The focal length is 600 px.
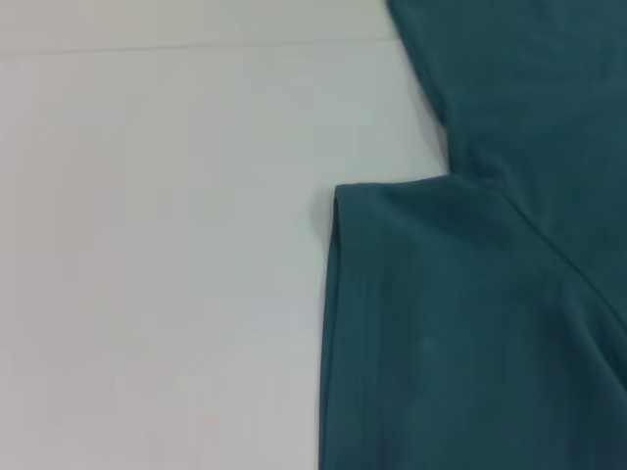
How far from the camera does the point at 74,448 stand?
0.214 metres

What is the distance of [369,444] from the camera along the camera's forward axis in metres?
0.222

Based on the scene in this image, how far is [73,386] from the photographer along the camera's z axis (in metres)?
0.227

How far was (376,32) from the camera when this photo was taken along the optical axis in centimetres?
36.4

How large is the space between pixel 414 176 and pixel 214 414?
0.501 ft

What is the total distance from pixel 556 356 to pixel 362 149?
13.5 cm

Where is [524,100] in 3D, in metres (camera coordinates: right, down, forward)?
(0.122, -0.078, 0.337)

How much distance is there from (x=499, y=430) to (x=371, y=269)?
8.0 centimetres

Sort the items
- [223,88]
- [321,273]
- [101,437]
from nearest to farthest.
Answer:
[101,437]
[321,273]
[223,88]

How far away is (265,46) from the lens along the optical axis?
0.348 metres

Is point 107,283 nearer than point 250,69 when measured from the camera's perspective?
Yes

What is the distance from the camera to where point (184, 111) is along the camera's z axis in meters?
0.313

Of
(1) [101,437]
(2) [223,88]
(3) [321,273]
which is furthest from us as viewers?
(2) [223,88]

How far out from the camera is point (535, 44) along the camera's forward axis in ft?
1.207

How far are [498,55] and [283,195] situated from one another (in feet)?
0.553

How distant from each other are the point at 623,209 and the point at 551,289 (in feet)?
0.224

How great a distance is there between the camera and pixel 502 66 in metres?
0.353

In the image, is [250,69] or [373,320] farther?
[250,69]

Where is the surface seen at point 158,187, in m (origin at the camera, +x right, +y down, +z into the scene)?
(-0.070, -0.024, 0.283)

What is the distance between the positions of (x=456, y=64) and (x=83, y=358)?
0.838 feet

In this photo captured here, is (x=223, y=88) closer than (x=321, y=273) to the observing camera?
No

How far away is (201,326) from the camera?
0.245 metres

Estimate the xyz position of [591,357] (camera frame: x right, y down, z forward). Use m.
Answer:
(0.117, 0.049, 0.248)
